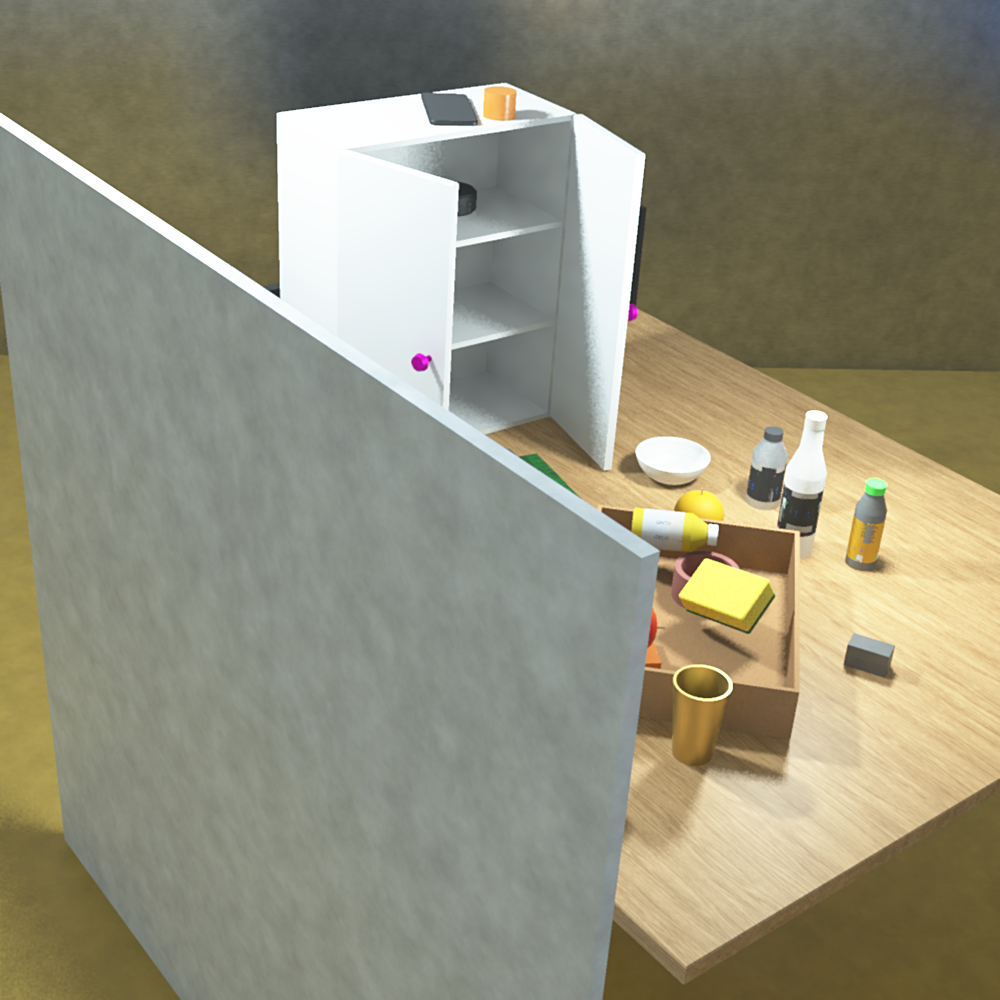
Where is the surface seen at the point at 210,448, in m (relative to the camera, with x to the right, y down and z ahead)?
(-0.352, -0.063, 1.858)

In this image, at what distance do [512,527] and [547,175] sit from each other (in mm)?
1276

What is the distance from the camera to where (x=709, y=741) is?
1.88m

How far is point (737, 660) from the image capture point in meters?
2.09

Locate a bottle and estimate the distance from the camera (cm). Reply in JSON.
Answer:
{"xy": [805, 485], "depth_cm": 227.5}

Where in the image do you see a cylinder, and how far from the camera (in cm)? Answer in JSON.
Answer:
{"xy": [499, 103], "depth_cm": 236.2}

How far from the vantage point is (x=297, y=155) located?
232.2 cm

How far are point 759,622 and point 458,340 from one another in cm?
70.4

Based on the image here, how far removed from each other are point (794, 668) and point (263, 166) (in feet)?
9.60

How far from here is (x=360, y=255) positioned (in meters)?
2.25

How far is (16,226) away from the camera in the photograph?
2188 millimetres

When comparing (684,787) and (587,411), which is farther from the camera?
(587,411)

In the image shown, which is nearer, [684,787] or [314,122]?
[684,787]

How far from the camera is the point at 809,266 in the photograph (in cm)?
471.6

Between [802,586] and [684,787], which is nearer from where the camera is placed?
[684,787]

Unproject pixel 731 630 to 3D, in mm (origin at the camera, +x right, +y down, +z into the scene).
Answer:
(326, 184, 2153)

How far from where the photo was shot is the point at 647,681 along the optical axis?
6.389 ft

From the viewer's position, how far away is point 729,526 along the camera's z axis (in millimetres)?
2268

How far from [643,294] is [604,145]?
93.77 inches
